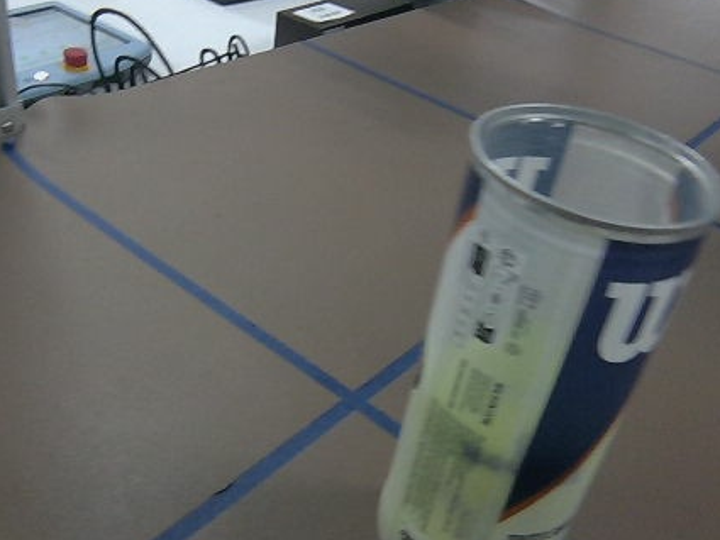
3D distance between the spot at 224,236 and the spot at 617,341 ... 29.2cm.
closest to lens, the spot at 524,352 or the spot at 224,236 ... The spot at 524,352.
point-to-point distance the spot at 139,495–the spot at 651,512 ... 24.2cm.
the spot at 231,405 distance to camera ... 38.9cm.
